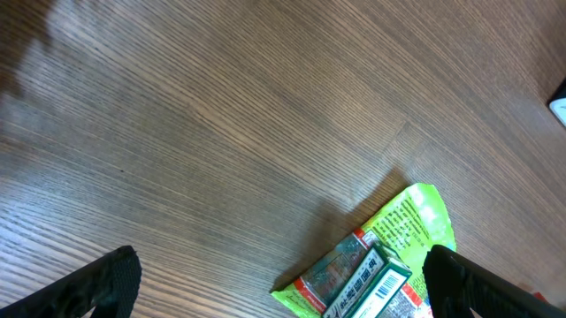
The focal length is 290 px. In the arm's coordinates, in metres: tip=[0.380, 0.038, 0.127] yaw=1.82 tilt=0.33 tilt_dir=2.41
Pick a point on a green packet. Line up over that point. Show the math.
Green packet: at (409, 225)
Going straight down, the gripper lands at: (233, 154)
Offset right in the picture ~ 0.160 m
Offset up in the picture ~ -0.073 m
Picture right, in the arm's axes = (cos(yaw), sin(yaw)) = (cos(1.82), sin(1.82)) = (-0.247, 0.969)
Picture up, in the arm's axes = (-sin(yaw), cos(yaw)) = (-0.969, -0.247)
Move = offset right * picture right + offset up * picture up = 0.160 * (-0.247, 0.969) + (-0.073) * (-0.969, -0.247) = (0.031, 0.173) m
New position = tip + move = (0.380, 0.038) + (0.031, 0.173) = (0.411, 0.211) m
Length of the move = sqrt(0.031**2 + 0.173**2) = 0.176 m
Lined up before moving (within 0.02 m)? 0.176 >= 0.02, so no
